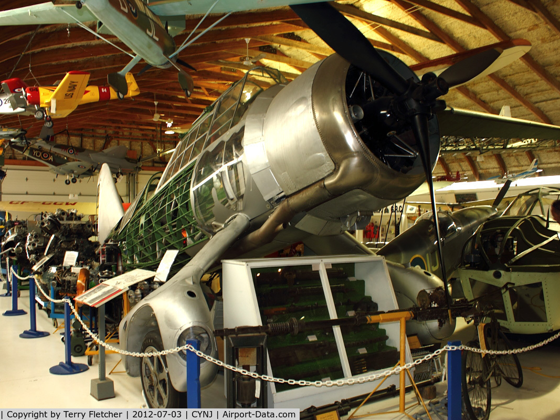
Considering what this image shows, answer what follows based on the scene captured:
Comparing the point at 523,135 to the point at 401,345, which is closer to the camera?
the point at 401,345

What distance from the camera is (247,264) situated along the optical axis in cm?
357

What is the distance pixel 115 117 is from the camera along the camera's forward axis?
2064 centimetres

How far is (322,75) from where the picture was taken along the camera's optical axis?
3.39m

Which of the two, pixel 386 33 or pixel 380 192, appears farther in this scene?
pixel 386 33

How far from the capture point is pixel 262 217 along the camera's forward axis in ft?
13.1

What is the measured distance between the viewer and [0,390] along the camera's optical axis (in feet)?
14.2

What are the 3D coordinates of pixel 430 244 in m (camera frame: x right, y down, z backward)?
(2.29, 0.52, -6.43)

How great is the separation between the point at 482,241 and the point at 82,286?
17.3 ft

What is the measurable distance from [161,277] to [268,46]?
1266 centimetres

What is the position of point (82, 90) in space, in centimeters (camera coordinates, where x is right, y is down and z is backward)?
(-543, -330, -1154)

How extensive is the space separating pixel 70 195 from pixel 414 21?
2337 centimetres

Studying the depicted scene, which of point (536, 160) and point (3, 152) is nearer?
point (536, 160)

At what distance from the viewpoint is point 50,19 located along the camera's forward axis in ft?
24.3

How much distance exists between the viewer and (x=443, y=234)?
21.6 ft

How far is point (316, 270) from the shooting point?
3999 mm

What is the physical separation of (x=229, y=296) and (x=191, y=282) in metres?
0.38

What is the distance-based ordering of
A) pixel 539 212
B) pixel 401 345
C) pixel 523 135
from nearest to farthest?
pixel 401 345
pixel 523 135
pixel 539 212

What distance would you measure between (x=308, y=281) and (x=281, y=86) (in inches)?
80.3

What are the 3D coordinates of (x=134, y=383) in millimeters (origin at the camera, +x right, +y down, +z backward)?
(-1598, 1899, -4600)

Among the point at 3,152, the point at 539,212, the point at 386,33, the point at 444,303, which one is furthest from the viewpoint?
the point at 3,152

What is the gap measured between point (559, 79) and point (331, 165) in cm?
1602

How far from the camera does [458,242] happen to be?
6872mm
